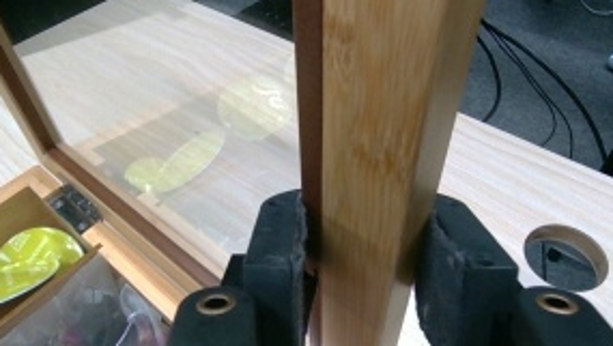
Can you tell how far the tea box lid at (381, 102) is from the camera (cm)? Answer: Around 7.0 centimeters
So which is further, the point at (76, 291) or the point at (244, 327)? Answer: The point at (76, 291)
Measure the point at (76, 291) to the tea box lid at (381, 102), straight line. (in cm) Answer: Around 19.6 centimeters
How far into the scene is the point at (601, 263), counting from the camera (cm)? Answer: Around 28.8 centimeters
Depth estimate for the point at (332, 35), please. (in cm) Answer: Around 6.9 centimeters
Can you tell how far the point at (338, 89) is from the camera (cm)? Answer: Around 7.3 centimeters
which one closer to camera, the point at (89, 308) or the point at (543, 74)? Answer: The point at (89, 308)
